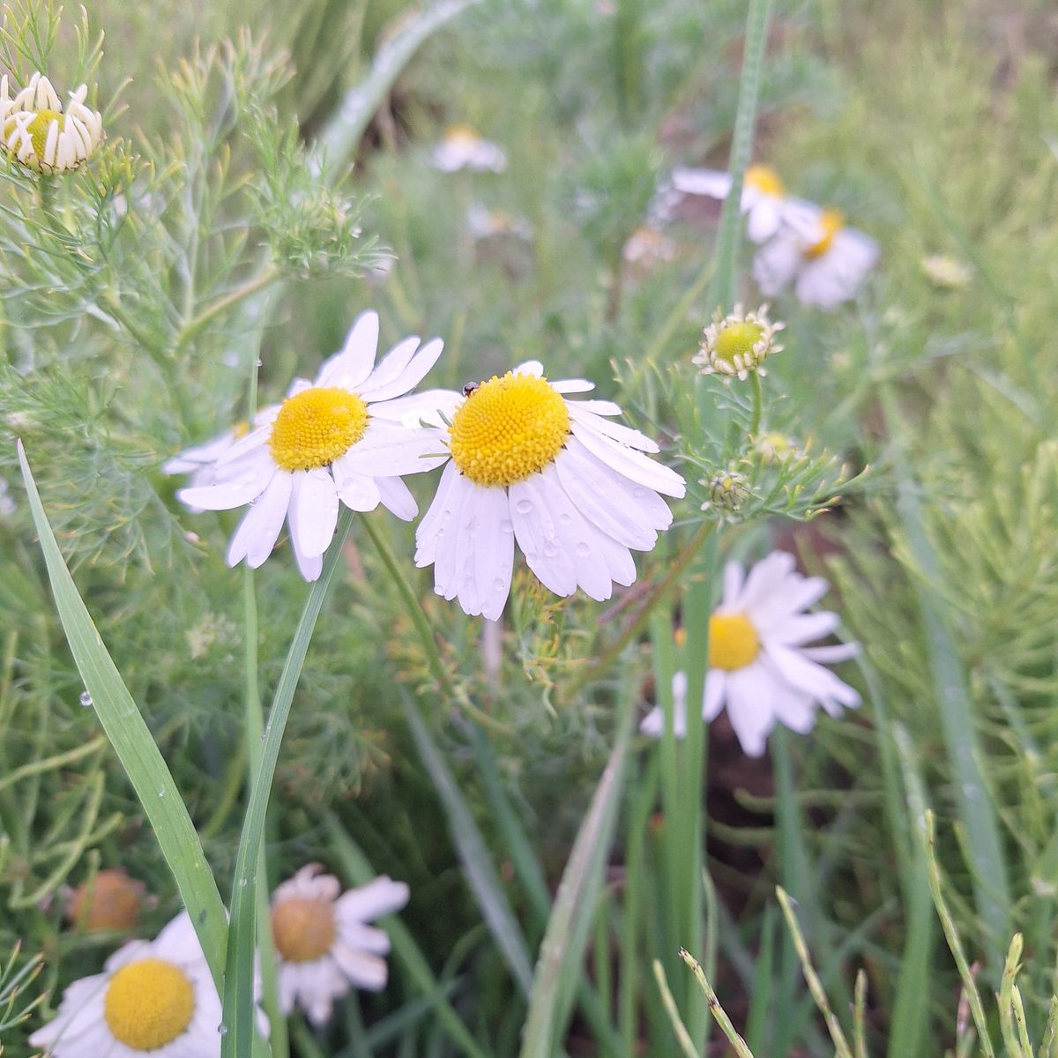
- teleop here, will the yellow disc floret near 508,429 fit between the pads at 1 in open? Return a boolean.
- true
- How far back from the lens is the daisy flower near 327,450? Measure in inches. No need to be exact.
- 6 in
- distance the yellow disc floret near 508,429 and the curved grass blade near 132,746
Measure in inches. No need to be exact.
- 2 in
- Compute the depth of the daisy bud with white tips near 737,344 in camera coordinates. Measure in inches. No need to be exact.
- 6 in
